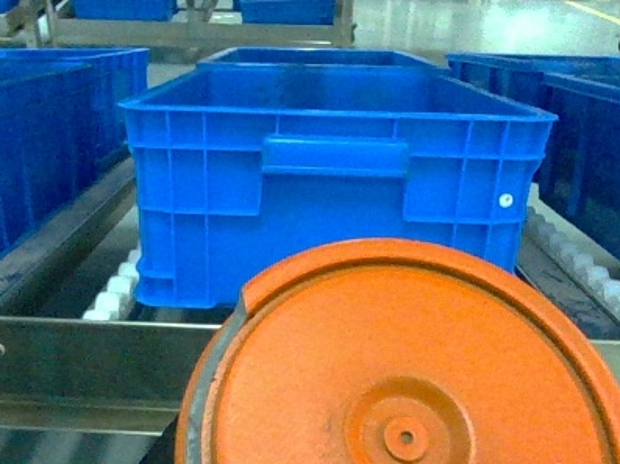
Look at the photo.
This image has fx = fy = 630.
Q1. Report the depth value at the round orange cap near x=413, y=442. No need to be exact.
A1. 63 mm

Q2. Depth reading at the surface at x=71, y=406? No need to be exact.
A2. 471 mm

Q3. Tell me how far into the scene the surface at x=427, y=447 sits, measured from the camera. No need to be exact.
A3. 63 mm

Q4. Along the optical axis, what's the offset from the surface at x=606, y=394 to the surface at x=89, y=216? No need to be exact.
A4. 608 mm

Q5. which one closer to camera, the surface at x=297, y=280 or the surface at x=489, y=163?
A5. The surface at x=297, y=280

Q6. what is distance of the surface at x=459, y=133 to the camera
No need to be exact.
A6. 457 mm

